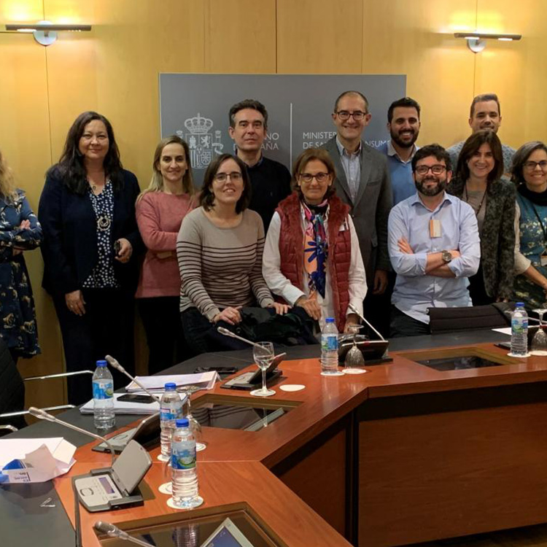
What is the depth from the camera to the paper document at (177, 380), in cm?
270.1
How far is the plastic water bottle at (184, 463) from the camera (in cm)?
178.7
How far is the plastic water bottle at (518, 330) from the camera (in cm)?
303.9
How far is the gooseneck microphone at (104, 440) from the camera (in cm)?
198.6
